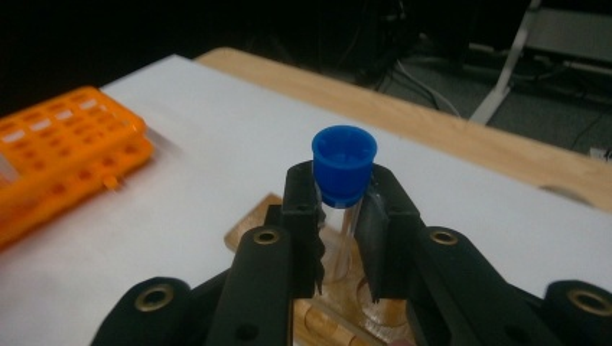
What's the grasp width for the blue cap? about 1.4 centimetres
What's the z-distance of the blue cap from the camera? about 7.0 centimetres
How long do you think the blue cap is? about 2.1 centimetres
